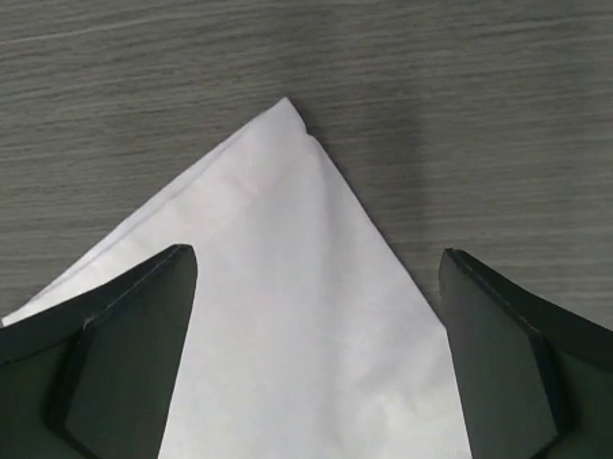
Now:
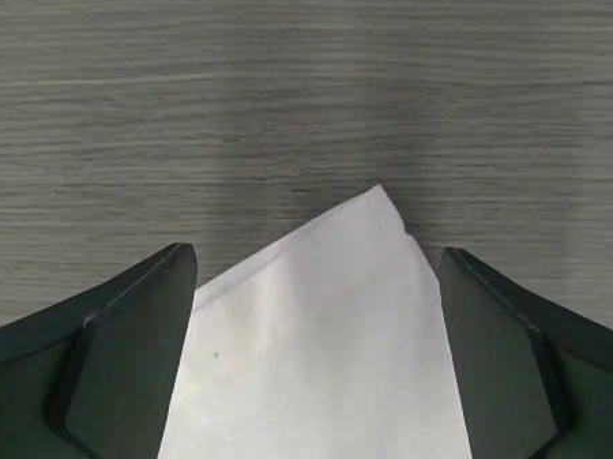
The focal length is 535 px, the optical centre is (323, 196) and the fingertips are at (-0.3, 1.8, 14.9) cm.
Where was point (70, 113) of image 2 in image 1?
[39, 64]
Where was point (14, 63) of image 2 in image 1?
out of view
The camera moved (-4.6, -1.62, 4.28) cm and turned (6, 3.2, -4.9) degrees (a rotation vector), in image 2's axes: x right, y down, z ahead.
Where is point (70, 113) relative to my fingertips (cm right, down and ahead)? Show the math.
Match in image 1: (39, 64)
Lens distortion: small
Corrected for the turn = (39, 64) rotated by (-6, -3.2, 4.9) degrees = (17, 94)
Disparity in x = 17 - 70 = -53 px
Pixels from centre = 17 - 323 = -306 px
Depth = (focal length * move right - pixels from centre * move ahead) / disparity = (535 * (-4.6) - (-306) * 4.28) / (-53) = (-2461 - (-1309.68)) / (-53) = -1151.32 / (-53) = 21.7 cm
Right of the camera = (x - centre x) * depth / focal length = (70 - 323) * 21.7 / 535 = -10.3 cm
Down from the camera = (y - centre y) * depth / focal length = (113 - 196) * 21.7 / 535 = -3.4 cm
From the fingertips = (right, down, depth) - fingertips = (-10.3, -3.4, 21.7) - (-0.3, 1.8, 14.9) = (-10.0, -5.2, 6.8) cm
Between the fingers? no
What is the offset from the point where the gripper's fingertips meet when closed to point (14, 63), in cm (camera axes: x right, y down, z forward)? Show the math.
Match in image 1: out of view, so can't triangulate
Estimated depth ~ 21.7 cm
Right of the camera ~ -12.7 cm
Down from the camera ~ -5.5 cm
From the fingertips = (right, down, depth) - fingertips = (-12.7, -5.5, 21.7) - (-0.3, 1.8, 14.9) = (-12.4, -7.3, 6.8) cm
Between the fingers? no
